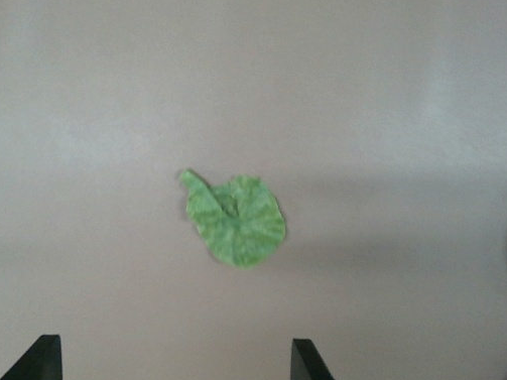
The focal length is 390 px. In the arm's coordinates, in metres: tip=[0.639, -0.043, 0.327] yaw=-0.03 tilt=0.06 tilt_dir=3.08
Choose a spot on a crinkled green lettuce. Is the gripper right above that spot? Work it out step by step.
Crinkled green lettuce: pixel (235, 215)
Spot straight below the gripper: (208, 236)
Error right in the picture ≈ 0.033 m
Error up in the picture ≈ 0.027 m
Picture right, in the arm's axes = (cos(yaw), sin(yaw)) = (cos(-0.03), sin(-0.03)) = (1.000, -0.030)
Picture up, in the arm's axes = (-sin(yaw), cos(yaw)) = (0.030, 1.000)
Move = error right * picture right + error up * picture up = 0.033 * (1.000, -0.030) + 0.027 * (0.030, 1.000) = (0.034, 0.026) m
New position = tip + move = (0.639, -0.043) + (0.034, 0.026) = (0.673, -0.017) m
Length of the move = sqrt(0.034^2 + 0.026^2) = 0.043 m
Lined up (within 0.02 m)? 0.043 >= 0.02, so no
